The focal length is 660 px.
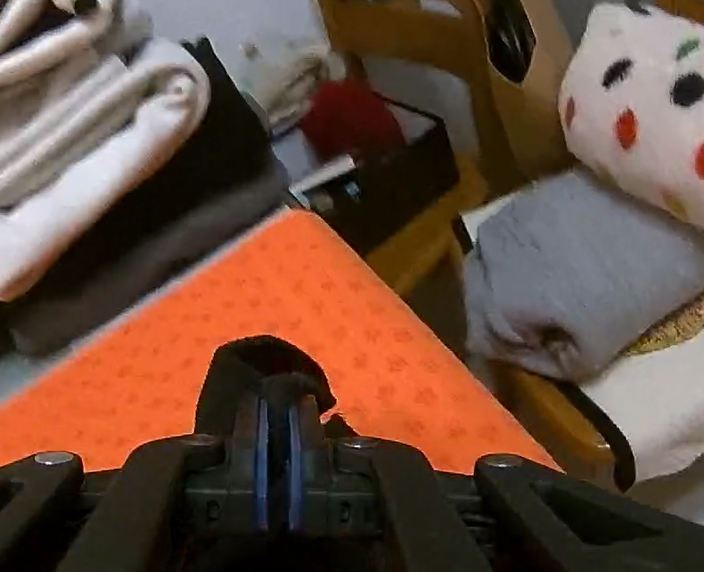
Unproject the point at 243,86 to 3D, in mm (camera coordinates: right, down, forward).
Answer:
(-183, -342, 1093)

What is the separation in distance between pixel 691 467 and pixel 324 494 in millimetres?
1100

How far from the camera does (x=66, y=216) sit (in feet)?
1.39

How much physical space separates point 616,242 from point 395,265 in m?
0.35

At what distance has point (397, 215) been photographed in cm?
96.9

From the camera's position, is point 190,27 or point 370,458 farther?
point 190,27

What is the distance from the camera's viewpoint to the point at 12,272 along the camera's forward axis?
0.42m

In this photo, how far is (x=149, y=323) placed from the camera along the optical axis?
47.1 cm

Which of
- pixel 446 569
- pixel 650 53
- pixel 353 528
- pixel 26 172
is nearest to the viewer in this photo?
pixel 446 569

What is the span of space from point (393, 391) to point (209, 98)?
0.24 m

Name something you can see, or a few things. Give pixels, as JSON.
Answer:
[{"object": "garment", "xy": [265, 366]}]

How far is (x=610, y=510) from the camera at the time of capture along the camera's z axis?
0.249ft

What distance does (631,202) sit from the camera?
713 mm

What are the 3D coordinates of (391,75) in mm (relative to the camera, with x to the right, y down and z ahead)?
(76, -378, 1154)

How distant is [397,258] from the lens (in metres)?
0.96

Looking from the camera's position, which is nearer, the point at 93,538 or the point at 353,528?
the point at 93,538

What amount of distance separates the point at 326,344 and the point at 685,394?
455 mm

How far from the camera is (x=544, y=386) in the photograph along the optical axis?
719 millimetres
